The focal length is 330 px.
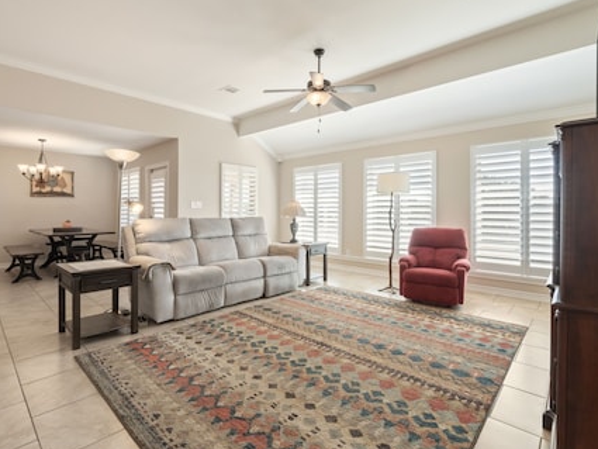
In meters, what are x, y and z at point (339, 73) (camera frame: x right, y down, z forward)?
(0.51, -1.99, 4.21)

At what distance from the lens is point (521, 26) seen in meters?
3.18

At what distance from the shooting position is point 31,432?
1.71 metres

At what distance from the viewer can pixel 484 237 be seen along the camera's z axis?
4.80 m

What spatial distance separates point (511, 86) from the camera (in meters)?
3.85

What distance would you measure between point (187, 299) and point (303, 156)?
4.31 metres

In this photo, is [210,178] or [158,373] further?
[210,178]

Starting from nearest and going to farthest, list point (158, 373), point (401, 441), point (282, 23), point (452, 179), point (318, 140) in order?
point (401, 441) → point (158, 373) → point (282, 23) → point (452, 179) → point (318, 140)

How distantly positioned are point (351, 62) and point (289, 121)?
1.72 m

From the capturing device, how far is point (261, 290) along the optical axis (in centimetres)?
421

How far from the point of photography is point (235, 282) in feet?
12.9

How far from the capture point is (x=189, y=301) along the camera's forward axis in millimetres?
3432

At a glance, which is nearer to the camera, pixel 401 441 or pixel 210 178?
pixel 401 441

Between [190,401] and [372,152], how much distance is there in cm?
495

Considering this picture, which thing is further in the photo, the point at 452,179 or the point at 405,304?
the point at 452,179

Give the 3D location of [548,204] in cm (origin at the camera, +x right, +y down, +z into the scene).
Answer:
(303, -27, 424)

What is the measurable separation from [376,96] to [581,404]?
372cm

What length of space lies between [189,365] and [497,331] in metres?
2.83

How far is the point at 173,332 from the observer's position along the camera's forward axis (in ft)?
9.99

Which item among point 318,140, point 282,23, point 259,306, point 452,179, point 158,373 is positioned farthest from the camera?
point 318,140

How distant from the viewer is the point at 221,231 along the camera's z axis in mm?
4535

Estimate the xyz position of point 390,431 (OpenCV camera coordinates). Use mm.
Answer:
(472, 1089, 1853)

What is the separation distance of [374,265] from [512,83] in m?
3.37
